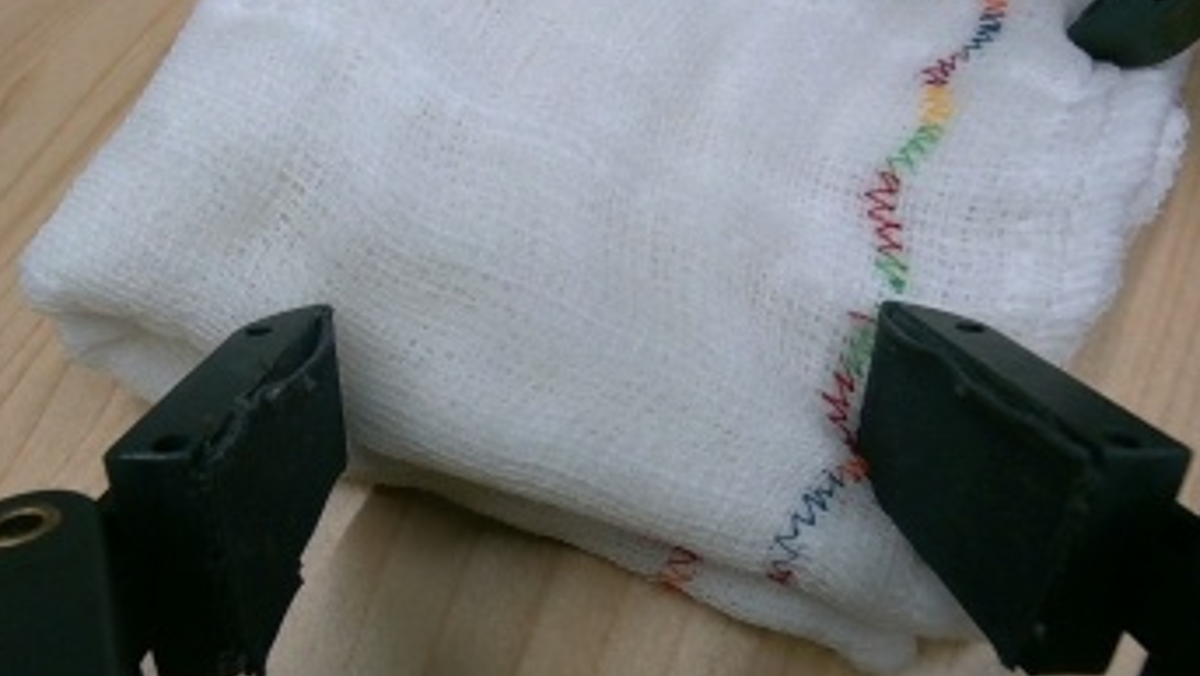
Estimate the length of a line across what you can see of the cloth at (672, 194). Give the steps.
True span ≈ 12.3 cm
Edges: (193, 13), (1073, 347)
Span in the image = √((1073 − 193)² + (347 − 13)²) = 941 px
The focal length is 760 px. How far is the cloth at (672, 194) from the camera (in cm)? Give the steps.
Distance = focal length × true span / span in the image = 760 × 12.3 / 941 = 9.9 cm
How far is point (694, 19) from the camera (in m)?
0.107
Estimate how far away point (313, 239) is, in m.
0.092
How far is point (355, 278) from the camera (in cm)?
9.1
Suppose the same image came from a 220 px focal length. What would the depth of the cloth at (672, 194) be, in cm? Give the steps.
Distance = focal length × true span / span in the image = 220 × 12.3 / 941 = 2.9 cm
